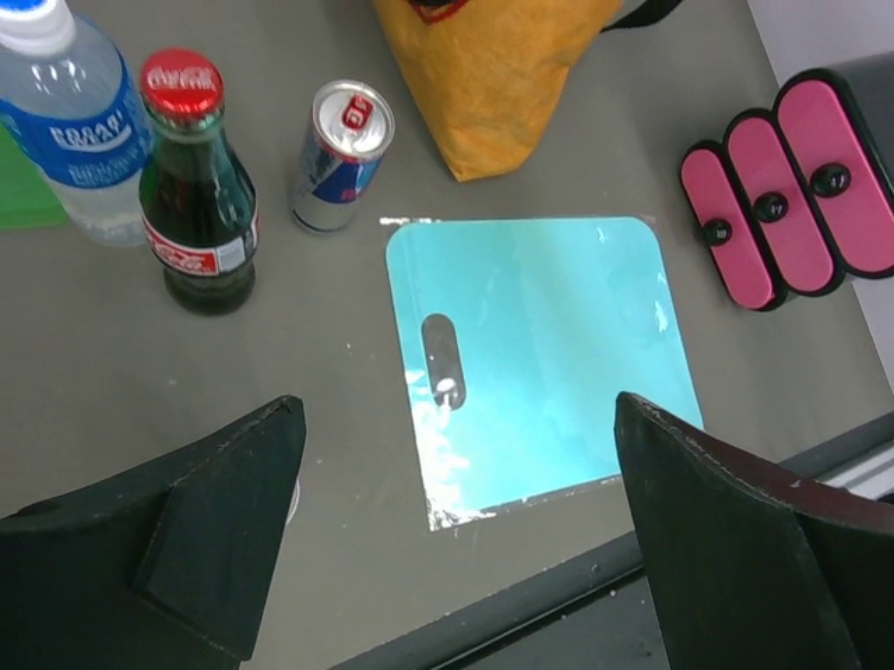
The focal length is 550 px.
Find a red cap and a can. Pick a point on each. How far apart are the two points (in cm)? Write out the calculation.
Red cap: at (182, 84), depth ≈ 19.0 cm
Can: at (349, 133), depth ≈ 33.5 cm
Offset across the image ≈ 4.8 cm
Depth offset = 33.5 − 19.0 = 14.5 cm
Distance = √(offset across the image² + depth offset²) = √(4.8² + 14.5²) = 15.3 cm
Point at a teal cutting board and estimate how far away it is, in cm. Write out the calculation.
Pixel: (553, 307)
Edges: (521, 221), (568, 486)
Size in pixels = √((568 − 521)² + (486 − 221)²) = 269 px
True size ≈ 25.1 cm
Depth = focal length × true size ÷ size in pixels = 550 × 25.1 ÷ 269 = 51.3 cm
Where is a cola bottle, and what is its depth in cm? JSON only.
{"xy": [197, 189], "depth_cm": 24.2}
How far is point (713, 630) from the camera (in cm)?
9.1
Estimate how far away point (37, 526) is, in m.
0.06
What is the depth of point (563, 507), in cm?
48.2
